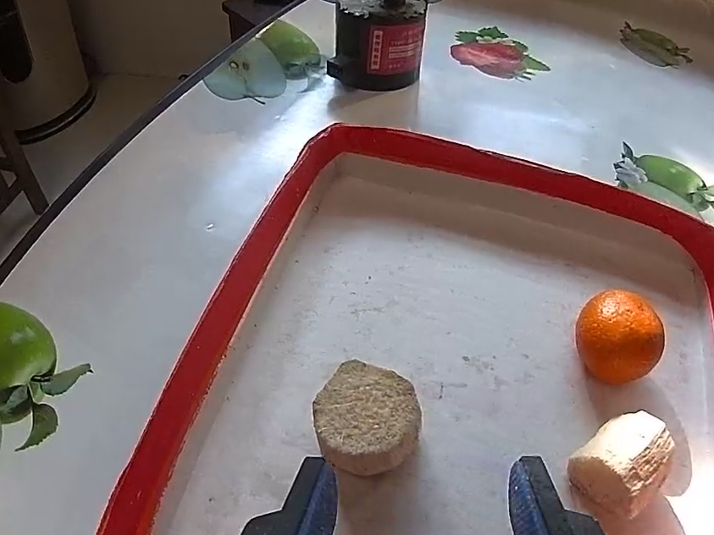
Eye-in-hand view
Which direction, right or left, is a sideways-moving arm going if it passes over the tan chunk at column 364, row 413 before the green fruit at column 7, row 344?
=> left
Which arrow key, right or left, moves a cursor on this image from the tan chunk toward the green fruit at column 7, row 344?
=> left
